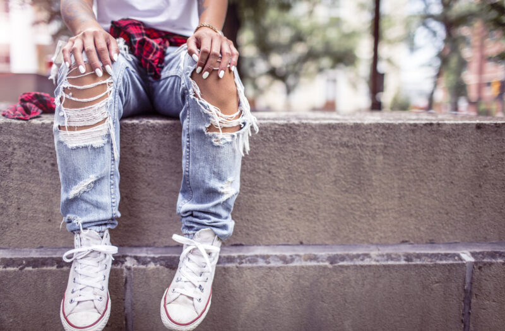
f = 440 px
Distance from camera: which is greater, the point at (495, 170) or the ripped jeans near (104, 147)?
The more distant is the point at (495, 170).

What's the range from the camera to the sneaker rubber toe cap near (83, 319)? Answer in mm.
The sneaker rubber toe cap near (83, 319) sits about 846mm away.

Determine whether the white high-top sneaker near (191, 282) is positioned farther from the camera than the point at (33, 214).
no

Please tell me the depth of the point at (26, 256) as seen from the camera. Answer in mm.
It's 1070mm away.

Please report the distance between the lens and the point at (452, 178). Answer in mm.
1114mm or so.

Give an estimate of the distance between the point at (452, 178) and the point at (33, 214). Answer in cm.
Just about 105.1cm.

